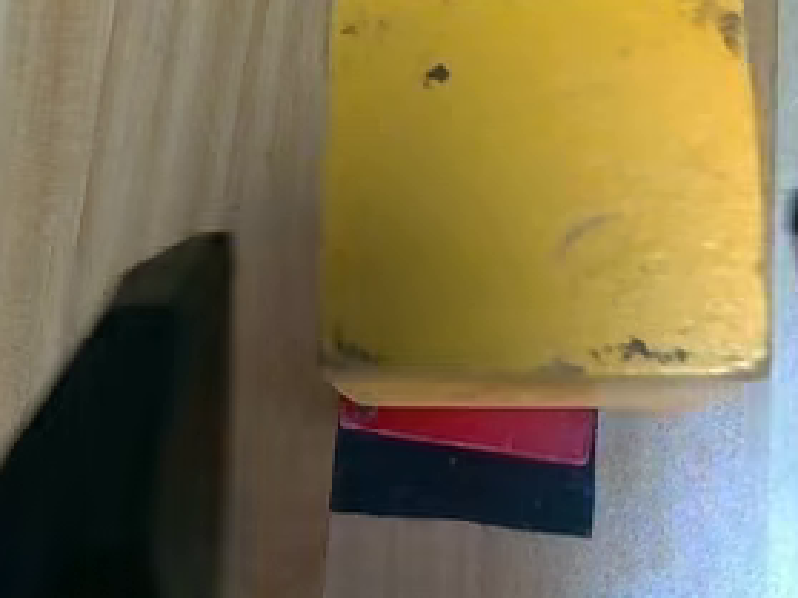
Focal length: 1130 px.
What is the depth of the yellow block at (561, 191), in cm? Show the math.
Real size ≈ 3.8 cm
Endpoints: (324, 191), (759, 191)
Size in the image = 759 − 324 = 435 px
Distance from the camera = focal length × real size ÷ size in the image = 1130 × 3.8 ÷ 435 = 9.9 cm
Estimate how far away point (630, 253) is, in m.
0.097
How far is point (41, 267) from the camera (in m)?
0.230
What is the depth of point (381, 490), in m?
0.214
